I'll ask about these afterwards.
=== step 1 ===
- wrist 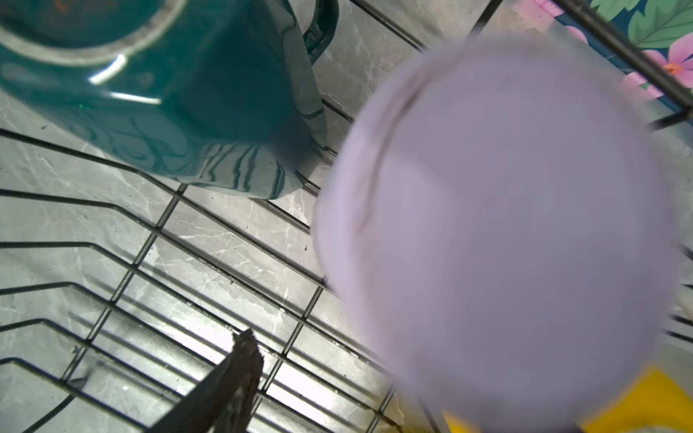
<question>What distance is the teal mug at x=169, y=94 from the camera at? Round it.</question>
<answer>0.05 metres</answer>
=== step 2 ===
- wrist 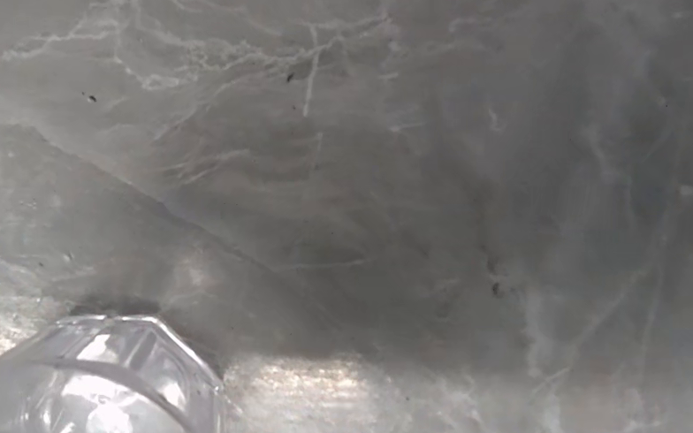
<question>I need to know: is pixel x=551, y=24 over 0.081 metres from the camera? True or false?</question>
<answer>true</answer>
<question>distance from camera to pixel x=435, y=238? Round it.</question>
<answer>0.17 metres</answer>
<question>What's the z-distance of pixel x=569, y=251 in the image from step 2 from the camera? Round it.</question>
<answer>0.17 metres</answer>
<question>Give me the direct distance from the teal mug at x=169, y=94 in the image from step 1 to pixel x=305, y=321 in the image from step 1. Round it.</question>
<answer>0.17 metres</answer>
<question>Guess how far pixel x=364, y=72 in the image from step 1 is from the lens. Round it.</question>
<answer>0.19 metres</answer>
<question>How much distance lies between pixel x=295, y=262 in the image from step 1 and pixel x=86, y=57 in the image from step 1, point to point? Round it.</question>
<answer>0.15 metres</answer>
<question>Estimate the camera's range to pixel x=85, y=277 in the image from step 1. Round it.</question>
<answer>0.17 metres</answer>
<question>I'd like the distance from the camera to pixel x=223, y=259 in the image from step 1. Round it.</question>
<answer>0.17 metres</answer>
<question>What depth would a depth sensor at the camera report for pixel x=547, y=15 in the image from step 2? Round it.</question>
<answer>0.16 metres</answer>
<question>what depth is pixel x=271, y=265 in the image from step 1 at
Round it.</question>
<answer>0.18 metres</answer>
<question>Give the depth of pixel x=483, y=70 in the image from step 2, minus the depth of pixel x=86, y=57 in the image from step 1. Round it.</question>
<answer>0.12 metres</answer>
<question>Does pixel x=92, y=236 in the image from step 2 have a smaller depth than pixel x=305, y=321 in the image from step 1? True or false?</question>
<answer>true</answer>
